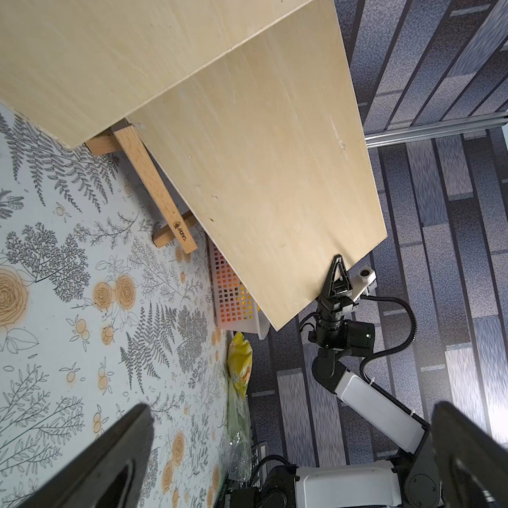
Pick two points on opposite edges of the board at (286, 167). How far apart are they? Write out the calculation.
True size: about 30.2 cm
Edges: (200, 224), (360, 120)
Size in pixels = sqrt((360 - 200)^2 + (224 - 120)^2) = 191 px
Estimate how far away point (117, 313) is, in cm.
32.7
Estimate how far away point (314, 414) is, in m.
0.867
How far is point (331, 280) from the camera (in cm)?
55.6
